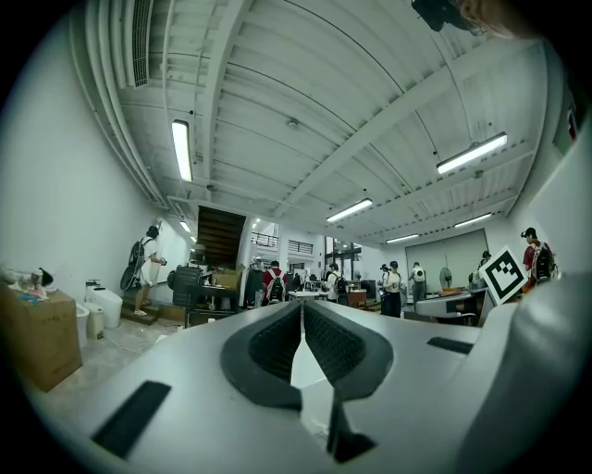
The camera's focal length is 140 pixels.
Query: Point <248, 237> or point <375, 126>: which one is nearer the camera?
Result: Point <375, 126>
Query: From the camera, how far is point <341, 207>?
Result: 3.25m
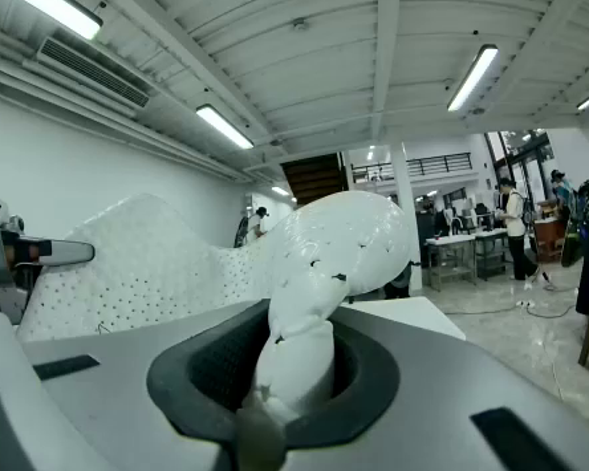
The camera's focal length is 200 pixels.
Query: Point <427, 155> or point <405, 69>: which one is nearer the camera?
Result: Point <405, 69>
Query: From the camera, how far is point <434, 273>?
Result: 3.09m
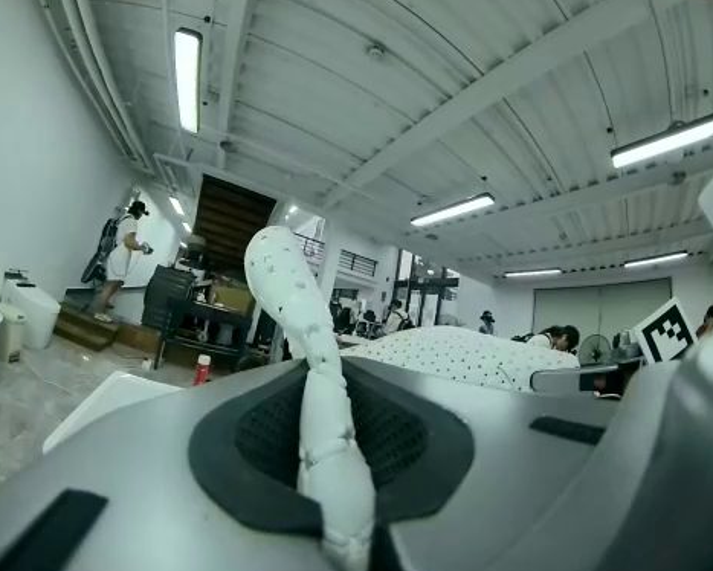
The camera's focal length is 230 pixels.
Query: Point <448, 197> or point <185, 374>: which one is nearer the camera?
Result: Point <185, 374>
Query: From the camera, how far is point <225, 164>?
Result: 2.58m
